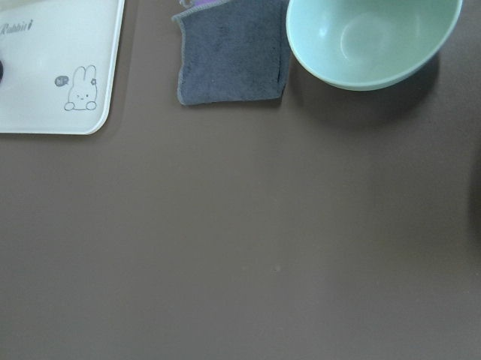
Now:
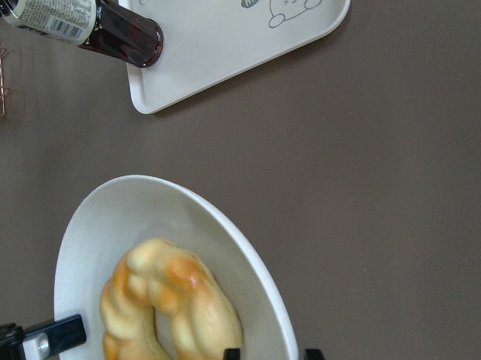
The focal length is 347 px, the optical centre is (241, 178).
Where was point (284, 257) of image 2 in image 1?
[20, 278]
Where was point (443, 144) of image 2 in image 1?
[119, 238]
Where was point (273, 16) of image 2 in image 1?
[68, 101]
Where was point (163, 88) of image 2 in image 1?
out of view
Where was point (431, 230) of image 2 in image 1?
[96, 291]
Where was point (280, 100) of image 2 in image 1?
[53, 164]
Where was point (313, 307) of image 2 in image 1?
[24, 319]
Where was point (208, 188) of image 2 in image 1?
out of view
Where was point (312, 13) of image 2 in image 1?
[88, 113]
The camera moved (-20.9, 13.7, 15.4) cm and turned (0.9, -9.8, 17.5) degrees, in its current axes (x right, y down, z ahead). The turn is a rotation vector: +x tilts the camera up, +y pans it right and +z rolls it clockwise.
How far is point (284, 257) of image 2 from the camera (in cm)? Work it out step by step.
In image 1: (20, 278)
Lens distortion: small
Without the rotation = (20, 278) rotated by (-0.9, 9.8, -17.5) degrees = (131, 325)
Parallax in x = 131 - 284 = -153 px
Pixels from centre = 131 - 241 = -110 px
Depth = (focal length * move right - pixels from centre * move ahead) / parallax = (347 * (-20.9) - (-110) * 15.4) / (-153) = (-7252.3 - (-1694)) / (-153) = -5558.3 / (-153) = 36.3 cm
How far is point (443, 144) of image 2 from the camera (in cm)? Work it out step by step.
In image 1: (119, 238)
Lens distortion: small
Without the rotation = (119, 238) rotated by (-0.9, 9.8, -17.5) degrees = (205, 265)
Parallax in x = 205 - 443 = -238 px
Pixels from centre = 205 - 241 = -36 px
Depth = (focal length * move right - pixels from centre * move ahead) / parallax = (347 * (-20.9) - (-36) * 15.4) / (-238) = (-7252.3 - (-554.4)) / (-238) = -6697.9 / (-238) = 28.1 cm
